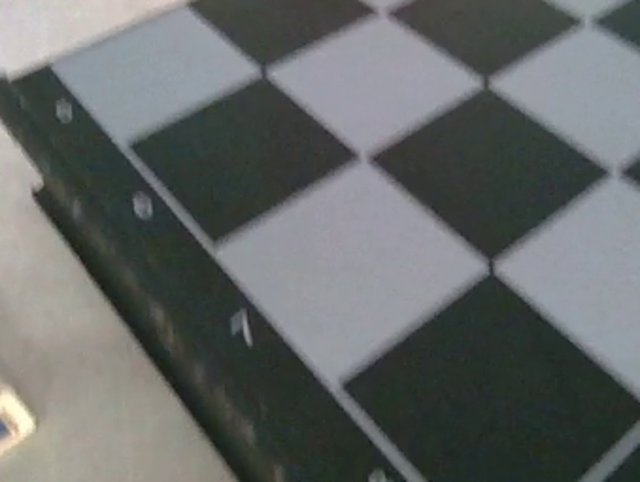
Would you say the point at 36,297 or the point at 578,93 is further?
the point at 36,297

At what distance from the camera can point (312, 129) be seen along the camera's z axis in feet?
0.57

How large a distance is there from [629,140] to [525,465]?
0.08 metres

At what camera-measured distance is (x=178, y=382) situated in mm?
177

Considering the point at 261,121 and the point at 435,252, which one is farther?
the point at 261,121

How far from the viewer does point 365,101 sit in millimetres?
179

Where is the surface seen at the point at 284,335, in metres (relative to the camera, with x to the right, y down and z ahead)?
(-0.006, 0.017, 0.140)

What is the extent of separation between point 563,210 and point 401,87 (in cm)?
5.2

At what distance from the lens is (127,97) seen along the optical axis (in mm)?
184

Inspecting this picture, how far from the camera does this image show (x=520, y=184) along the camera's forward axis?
0.16 metres

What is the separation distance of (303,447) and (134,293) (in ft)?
0.16

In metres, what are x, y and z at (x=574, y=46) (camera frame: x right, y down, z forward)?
(0.067, -0.051, 0.189)

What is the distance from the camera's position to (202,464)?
168 millimetres

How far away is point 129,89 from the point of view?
0.19 metres

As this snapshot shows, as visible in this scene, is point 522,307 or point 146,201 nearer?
point 522,307

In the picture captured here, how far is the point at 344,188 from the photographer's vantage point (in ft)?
0.53

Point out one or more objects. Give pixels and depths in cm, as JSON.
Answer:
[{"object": "chessboard", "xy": [563, 172], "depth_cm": 16.2}]

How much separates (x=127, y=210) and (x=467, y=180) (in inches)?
2.91
